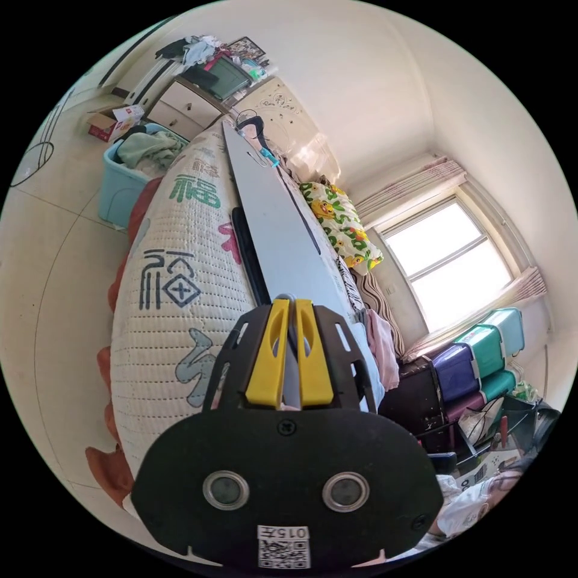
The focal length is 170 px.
the point at (x=368, y=327) distance from viewpoint ... 0.73 m
Euclidean distance the point at (x=388, y=234) to the point at (x=441, y=283) ... 0.97 m
camera-to-point at (x=227, y=153) distance ... 0.40 m
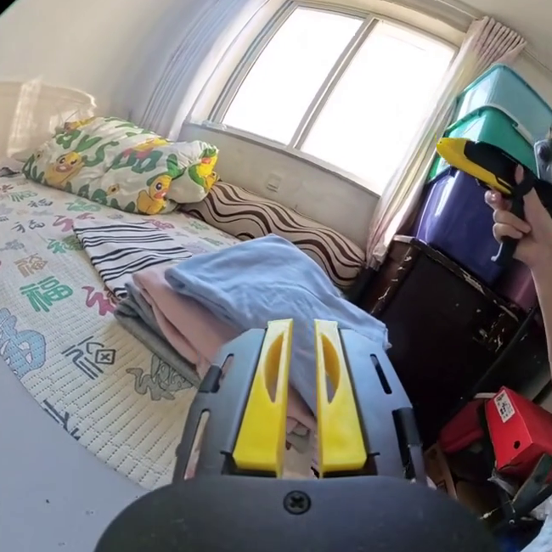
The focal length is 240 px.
the point at (x=421, y=406) distance from viewpoint ... 0.75 m
Euclidean distance the point at (x=421, y=406) to the point at (x=179, y=385) ... 0.93 m
camera-to-point at (x=464, y=305) distance ... 0.67 m
